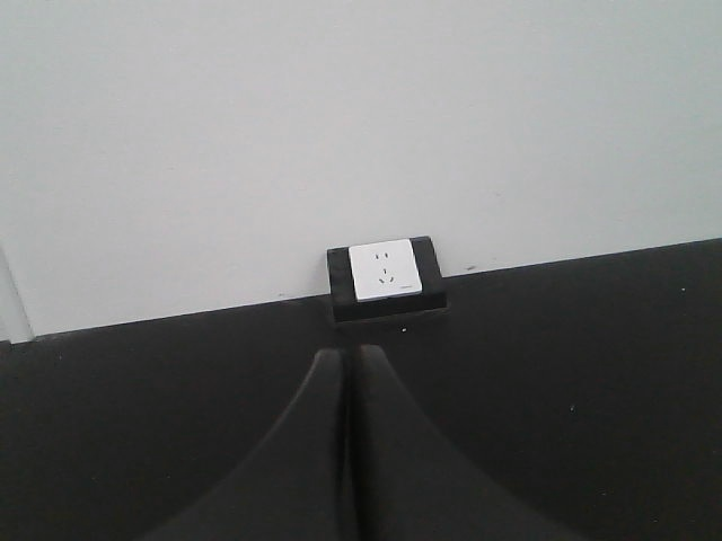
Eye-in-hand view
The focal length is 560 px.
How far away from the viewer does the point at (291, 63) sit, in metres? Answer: Roughly 0.685 metres.
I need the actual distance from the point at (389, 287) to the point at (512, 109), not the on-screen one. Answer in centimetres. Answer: The distance is about 28.1 centimetres.
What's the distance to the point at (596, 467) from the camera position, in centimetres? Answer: The camera is 44.7 centimetres from the point at (596, 467).
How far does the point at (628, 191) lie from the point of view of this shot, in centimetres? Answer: It's about 77.6 centimetres away.
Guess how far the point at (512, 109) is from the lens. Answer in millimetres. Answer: The camera is 723 millimetres from the point at (512, 109).
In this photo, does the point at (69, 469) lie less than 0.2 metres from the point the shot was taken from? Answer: Nope
